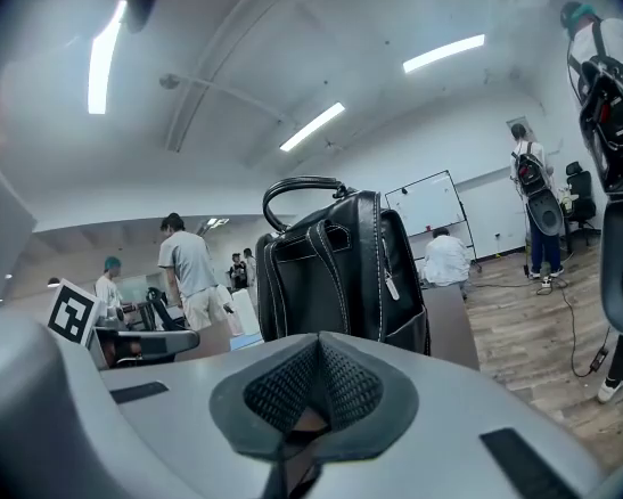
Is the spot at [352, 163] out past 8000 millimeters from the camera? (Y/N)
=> N
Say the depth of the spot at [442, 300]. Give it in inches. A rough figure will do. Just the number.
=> 17
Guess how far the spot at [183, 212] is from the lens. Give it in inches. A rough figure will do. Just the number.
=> 100
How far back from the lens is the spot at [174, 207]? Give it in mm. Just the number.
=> 2420
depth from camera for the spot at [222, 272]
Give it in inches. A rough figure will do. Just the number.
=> 217
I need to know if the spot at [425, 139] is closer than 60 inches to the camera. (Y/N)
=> N
